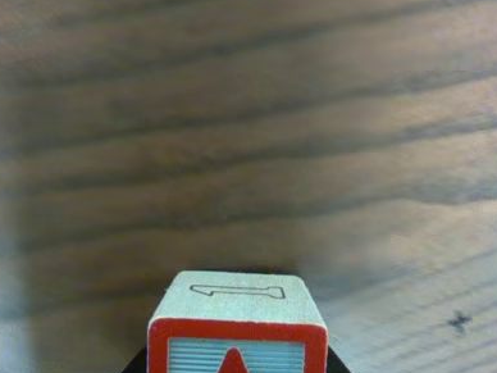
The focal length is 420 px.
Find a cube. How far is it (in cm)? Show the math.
Pixel: (236, 333)
Endpoints: (147, 360), (325, 360)
Span in the image = 325 - 147 = 178 px
Physical span ≈ 2.9 cm
Depth = focal length * physical span / span in the image = 420 * 2.9 / 178 = 6.8 cm
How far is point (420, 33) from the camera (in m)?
0.10
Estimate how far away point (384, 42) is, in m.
0.10
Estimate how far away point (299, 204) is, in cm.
9.9
